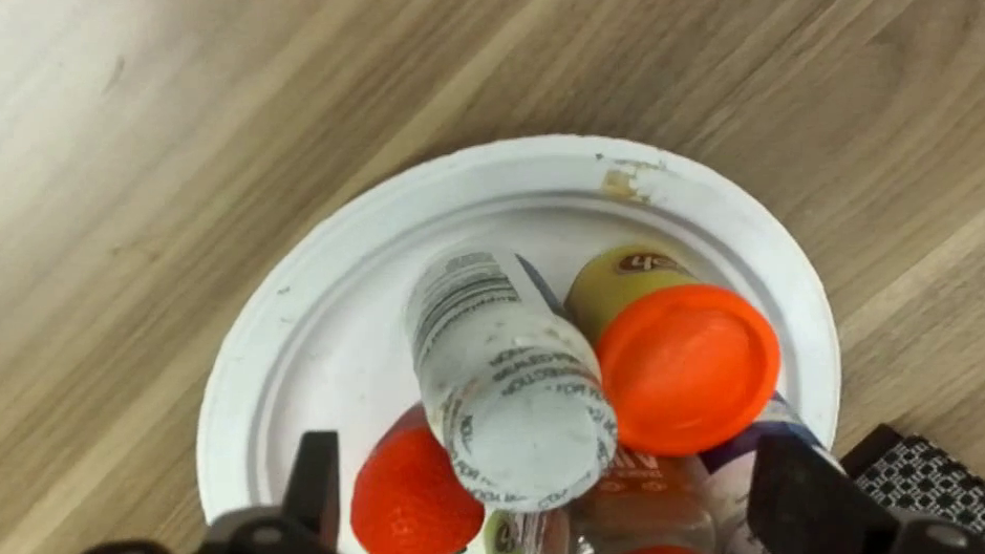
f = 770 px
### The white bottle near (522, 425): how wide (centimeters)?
4 cm

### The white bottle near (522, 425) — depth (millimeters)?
174 mm

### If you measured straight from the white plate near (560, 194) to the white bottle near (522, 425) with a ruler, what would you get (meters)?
0.08 m

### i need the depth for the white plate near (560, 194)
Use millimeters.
219 mm

